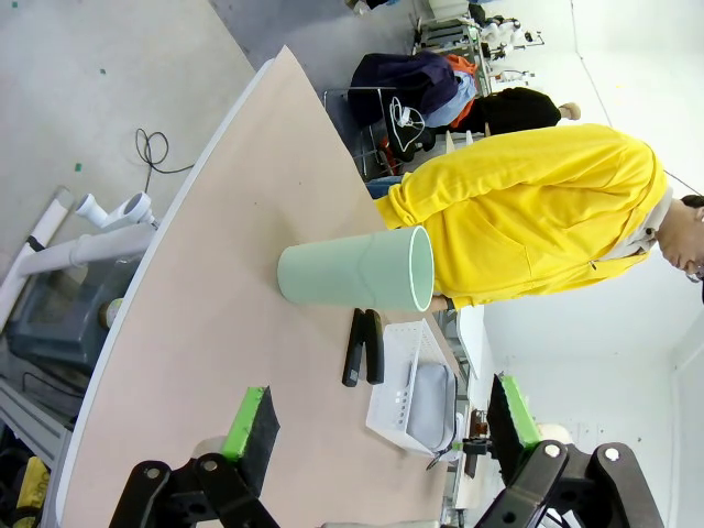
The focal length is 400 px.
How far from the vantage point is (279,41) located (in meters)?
1.851

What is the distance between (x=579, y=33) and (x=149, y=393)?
5834 mm

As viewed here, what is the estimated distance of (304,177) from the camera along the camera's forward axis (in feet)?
1.640

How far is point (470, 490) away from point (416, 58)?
262.2 centimetres

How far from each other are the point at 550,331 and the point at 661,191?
2.729m

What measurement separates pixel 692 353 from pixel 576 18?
4.211 m

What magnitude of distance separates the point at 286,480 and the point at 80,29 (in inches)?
54.83

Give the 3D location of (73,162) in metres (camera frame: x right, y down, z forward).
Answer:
(-0.847, -0.359, 0.922)

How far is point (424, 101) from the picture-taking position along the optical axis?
222.2 cm

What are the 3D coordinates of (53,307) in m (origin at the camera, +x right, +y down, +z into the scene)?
(-0.831, 0.064, 0.852)

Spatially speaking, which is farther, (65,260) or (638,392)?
(638,392)

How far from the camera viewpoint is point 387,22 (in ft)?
11.242

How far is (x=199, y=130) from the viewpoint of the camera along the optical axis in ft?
4.558

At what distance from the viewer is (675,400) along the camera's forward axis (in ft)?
9.083

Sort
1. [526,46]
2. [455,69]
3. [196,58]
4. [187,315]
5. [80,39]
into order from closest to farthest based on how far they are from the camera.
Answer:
[187,315] → [80,39] → [196,58] → [455,69] → [526,46]

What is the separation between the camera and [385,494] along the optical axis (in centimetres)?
71.0

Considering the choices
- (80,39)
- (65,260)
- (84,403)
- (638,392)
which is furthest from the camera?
(638,392)

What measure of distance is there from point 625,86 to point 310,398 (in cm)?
503.8

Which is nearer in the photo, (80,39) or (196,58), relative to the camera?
(80,39)

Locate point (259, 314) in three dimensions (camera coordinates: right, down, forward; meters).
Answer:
(-0.107, 0.032, 0.413)

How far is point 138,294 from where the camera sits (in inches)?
10.98

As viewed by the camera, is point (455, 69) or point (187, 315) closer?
point (187, 315)

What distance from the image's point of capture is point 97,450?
0.751ft
